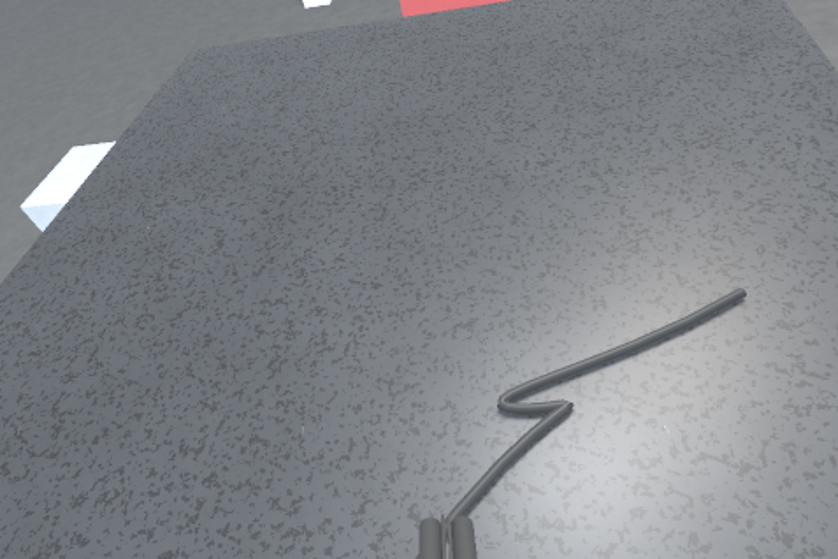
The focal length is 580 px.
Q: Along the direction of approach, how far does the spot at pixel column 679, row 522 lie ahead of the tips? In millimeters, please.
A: I'd say 59 mm.
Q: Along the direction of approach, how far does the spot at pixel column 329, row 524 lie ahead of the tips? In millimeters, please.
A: I'd say 82 mm.
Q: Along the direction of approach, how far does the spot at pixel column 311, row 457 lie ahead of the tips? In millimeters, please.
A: I'd say 111 mm.
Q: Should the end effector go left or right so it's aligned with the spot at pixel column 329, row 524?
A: Left.
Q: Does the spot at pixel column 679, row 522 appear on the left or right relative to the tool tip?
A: I'd say right.
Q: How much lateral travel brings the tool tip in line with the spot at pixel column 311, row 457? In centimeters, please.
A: Something like 6.1 cm left.
